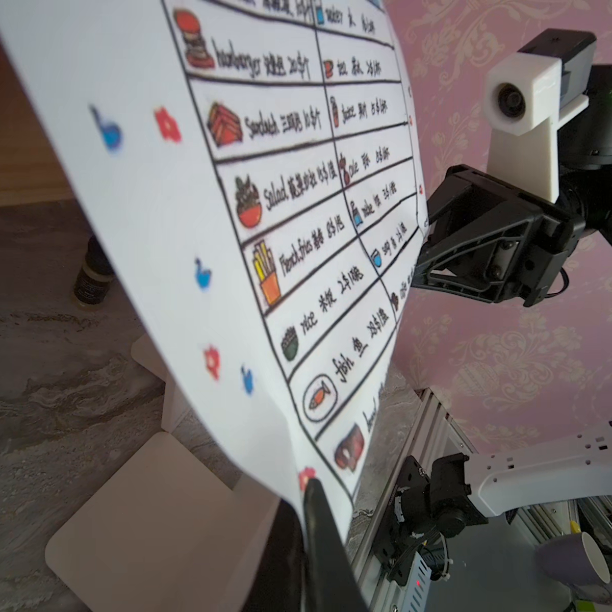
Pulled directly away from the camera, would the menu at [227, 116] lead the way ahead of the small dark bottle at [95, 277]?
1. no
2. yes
1
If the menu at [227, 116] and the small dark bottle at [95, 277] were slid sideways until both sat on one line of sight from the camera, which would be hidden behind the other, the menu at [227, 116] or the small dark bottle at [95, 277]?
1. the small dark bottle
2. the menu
1
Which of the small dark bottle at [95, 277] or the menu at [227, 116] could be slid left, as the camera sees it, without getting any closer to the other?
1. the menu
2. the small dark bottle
2
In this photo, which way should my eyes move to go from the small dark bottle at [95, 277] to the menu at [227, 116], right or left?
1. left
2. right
2
